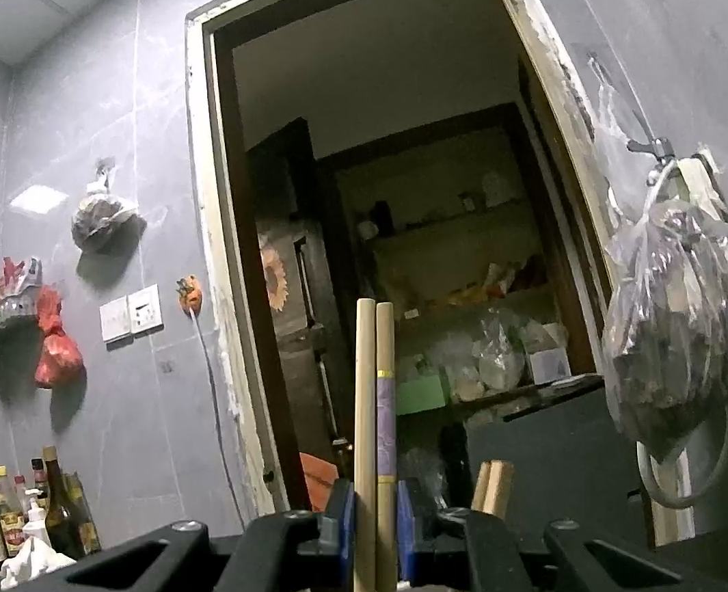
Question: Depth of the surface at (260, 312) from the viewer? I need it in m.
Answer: About 1.042 meters.

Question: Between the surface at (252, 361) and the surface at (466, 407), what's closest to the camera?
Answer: The surface at (252, 361).

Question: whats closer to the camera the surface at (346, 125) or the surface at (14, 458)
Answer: The surface at (14, 458).

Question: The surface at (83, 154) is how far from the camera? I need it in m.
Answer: About 1.152 meters.

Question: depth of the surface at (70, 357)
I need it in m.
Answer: About 1.022 meters.

